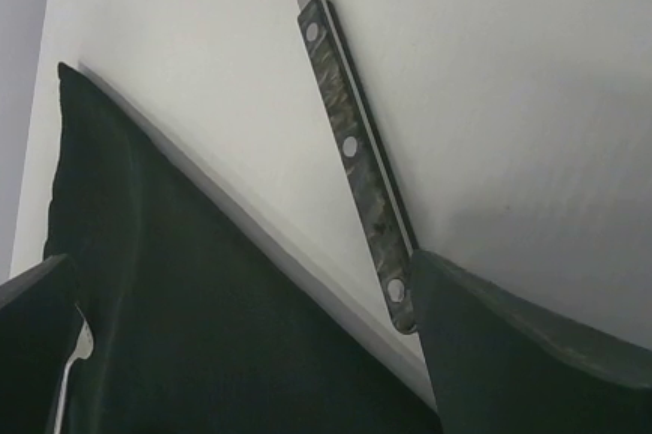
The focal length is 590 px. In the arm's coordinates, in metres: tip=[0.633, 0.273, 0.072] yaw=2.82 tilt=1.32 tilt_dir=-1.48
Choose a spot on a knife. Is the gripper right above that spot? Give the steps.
Knife: at (380, 204)
Spot straight below the gripper: (373, 273)
Error right in the image ≈ 0.007 m
Error up in the image ≈ 0.019 m
Image right, in the arm's axes = (cos(yaw), sin(yaw)) = (cos(2.82), sin(2.82)) = (-0.949, 0.316)
Image up, in the arm's axes = (-sin(yaw), cos(yaw)) = (-0.316, -0.949)
Move = error right * image right + error up * image up = 0.007 * (-0.949, 0.316) + 0.019 * (-0.316, -0.949) = (-0.013, -0.016) m
Target = tip + move = (0.633, 0.273) + (-0.013, -0.016) = (0.620, 0.257) m
Distance to move = sqrt((-0.013)^2 + (-0.016)^2) = 0.021 m
Lined up (within 0.02 m)? 0.021 >= 0.02, so no
